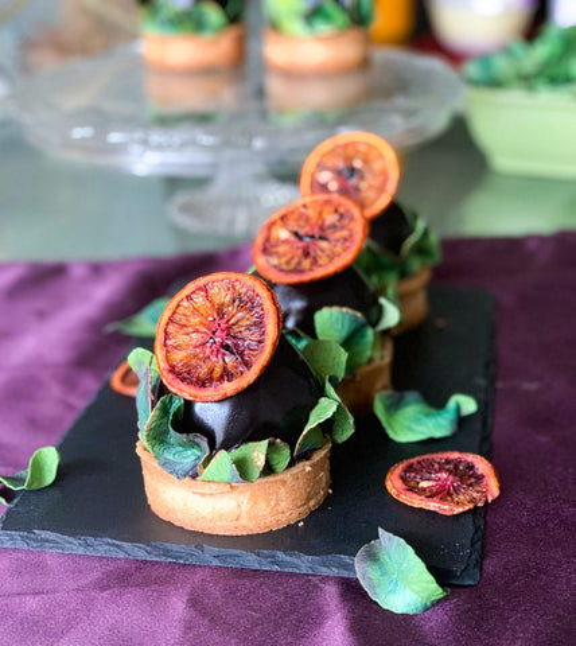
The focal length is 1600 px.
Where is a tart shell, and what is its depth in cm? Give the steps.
Location: (237, 497)
Edge pixels: (148, 501), (327, 493)
Apparent span = √((327 - 148)² + (501 - 493)²) = 179 px
Physical span ≈ 7.4 cm
Distance = focal length × physical span / apparent span = 1600 × 7.4 / 179 = 66.1 cm
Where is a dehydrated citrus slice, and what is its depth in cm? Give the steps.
Location: (217, 335)
Edge pixels: (171, 390), (264, 281)
Apparent span = √((264 - 171)² + (390 - 281)²) = 143 px
Physical span ≈ 5.8 cm
Distance = focal length × physical span / apparent span = 1600 × 5.8 / 143 = 64.9 cm
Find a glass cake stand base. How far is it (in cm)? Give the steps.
Location: (232, 201)
Edge pixels: (168, 218), (295, 183)
Apparent span = √((295 - 168)² + (218 - 183)²) = 132 px
Physical span ≈ 9.9 cm
Distance = focal length × physical span / apparent span = 1600 × 9.9 / 132 = 120.0 cm
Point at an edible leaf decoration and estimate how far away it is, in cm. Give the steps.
Location: (420, 415)
Edge pixels: (376, 415), (474, 412)
Apparent span = √((474 - 376)² + (415 - 412)²) = 98 px
Physical span ≈ 4.6 cm
Distance = focal length × physical span / apparent span = 1600 × 4.6 / 98 = 75.1 cm
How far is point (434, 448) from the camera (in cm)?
72.6
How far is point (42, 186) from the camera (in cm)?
132.9
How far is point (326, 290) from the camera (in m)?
0.746
